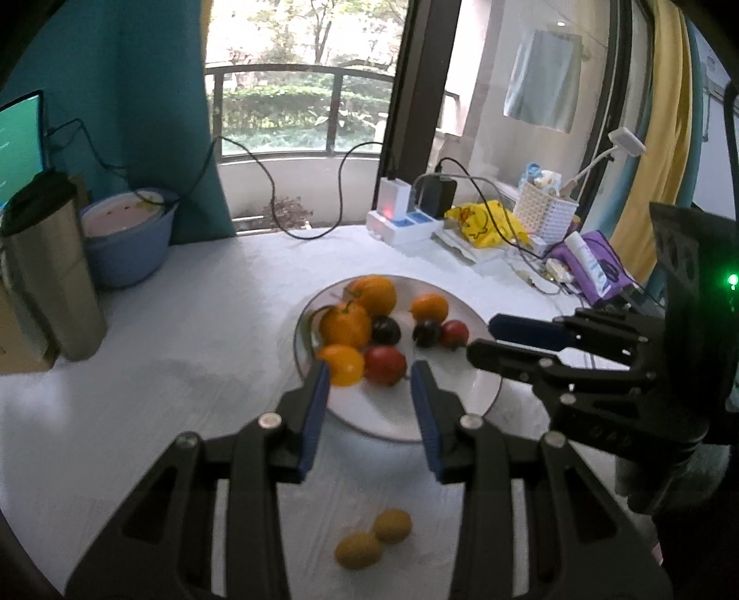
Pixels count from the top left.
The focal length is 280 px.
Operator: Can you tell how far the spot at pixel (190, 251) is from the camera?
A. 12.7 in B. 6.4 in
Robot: A
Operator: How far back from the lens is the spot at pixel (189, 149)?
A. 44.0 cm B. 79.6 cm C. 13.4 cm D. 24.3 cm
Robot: D
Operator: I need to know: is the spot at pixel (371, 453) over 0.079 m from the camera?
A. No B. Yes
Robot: B
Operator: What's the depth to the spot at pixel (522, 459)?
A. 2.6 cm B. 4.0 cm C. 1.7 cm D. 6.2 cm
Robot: D
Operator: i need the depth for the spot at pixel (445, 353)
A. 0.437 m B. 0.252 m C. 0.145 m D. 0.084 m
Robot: B
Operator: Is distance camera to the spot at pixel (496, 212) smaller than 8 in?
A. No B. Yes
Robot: A
